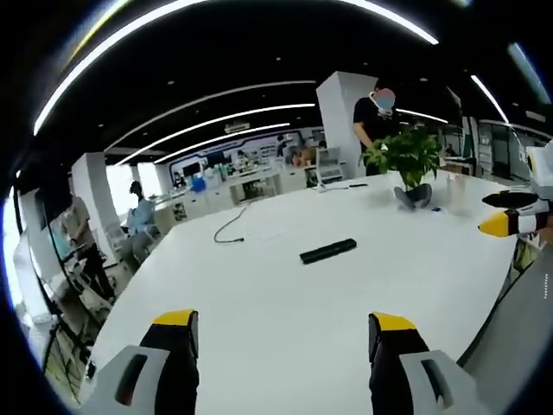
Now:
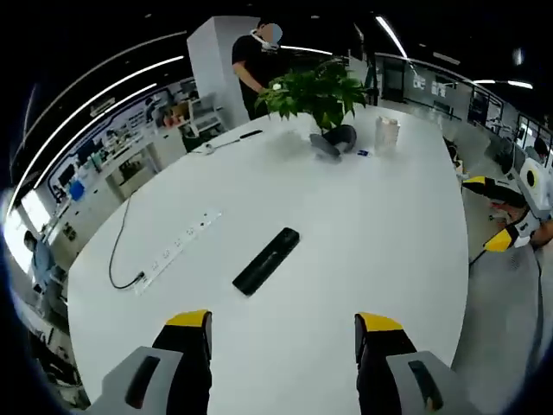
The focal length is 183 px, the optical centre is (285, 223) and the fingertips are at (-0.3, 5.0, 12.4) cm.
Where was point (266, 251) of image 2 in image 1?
[331, 246]
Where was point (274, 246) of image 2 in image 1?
[337, 245]
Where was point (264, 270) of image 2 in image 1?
[324, 255]
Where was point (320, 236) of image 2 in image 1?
[372, 249]
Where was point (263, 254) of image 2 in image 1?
[328, 247]
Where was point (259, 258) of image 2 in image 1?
[324, 248]
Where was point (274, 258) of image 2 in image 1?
[334, 251]
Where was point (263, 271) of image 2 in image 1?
[323, 255]
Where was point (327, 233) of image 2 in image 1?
[377, 248]
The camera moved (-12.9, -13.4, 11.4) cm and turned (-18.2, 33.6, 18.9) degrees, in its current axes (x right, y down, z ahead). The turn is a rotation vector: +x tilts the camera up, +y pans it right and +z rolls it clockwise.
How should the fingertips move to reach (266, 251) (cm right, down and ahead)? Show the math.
Same point in image 1: (331, 246)
Lens distortion: small
Corrected for the turn = (331, 246) rotated by (18.2, -33.6, -18.9) degrees = (216, 188)
Shift in y = 188 − 251 = -63 px
Pixels from centre = 188 − 223 = -35 px
Depth = (focal length × move down − pixels from centre × move ahead) / shift = (183 × (-13.4) − (-35) × 11.4) / (-63) = (-2452.2 − (-399)) / (-63) = -2053.2 / (-63) = 32.6 cm
Right of the camera = (x − centre x) × depth / focal length = (266 − 285) × 32.6 / 183 = -3.4 cm
Down from the camera = (y − centre y) × depth / focal length = (251 − 223) × 32.6 / 183 = 5.0 cm
From the fingertips = (right, down, depth) − fingertips = (-3.4, 5.0, 32.6) − (-0.3, 5.0, 12.4) = (-3.1, 0.0, 20.2) cm
Between the fingers? no
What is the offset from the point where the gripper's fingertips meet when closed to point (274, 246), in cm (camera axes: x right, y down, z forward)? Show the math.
Same point in image 1: (337, 245)
Lens distortion: small
Corrected for the turn = (337, 245) rotated by (18.2, -33.6, -18.9) degrees = (222, 185)
Shift in y = 185 − 246 = -61 px
Pixels from centre = 185 − 223 = -38 px
Depth = (focal length × move down − pixels from centre × move ahead) / shift = (183 × (-13.4) − (-38) × 11.4) / (-61) = (-2452.2 − (-433.2)) / (-61) = -2019 / (-61) = 33.1 cm
Right of the camera ≈ -2.1 cm
Down from the camera ≈ 4.3 cm
From the fingertips = (right, down, depth) − fingertips = (-2.1, 4.3, 33.1) − (-0.3, 5.0, 12.4) = (-1.8, -0.7, 20.7) cm
Between the fingers? no
